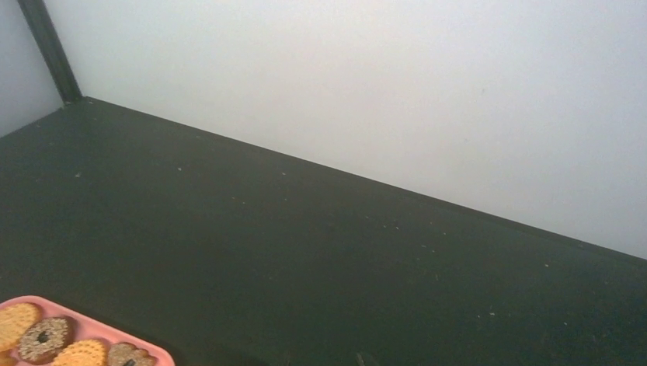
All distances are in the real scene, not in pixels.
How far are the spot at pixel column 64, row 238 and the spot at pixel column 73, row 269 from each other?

0.057 meters

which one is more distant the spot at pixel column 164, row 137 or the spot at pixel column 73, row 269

the spot at pixel column 164, row 137

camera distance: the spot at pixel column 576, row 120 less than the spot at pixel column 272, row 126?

yes

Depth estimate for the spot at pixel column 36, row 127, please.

0.605 meters

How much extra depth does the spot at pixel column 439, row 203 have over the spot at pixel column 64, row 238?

0.124 meters

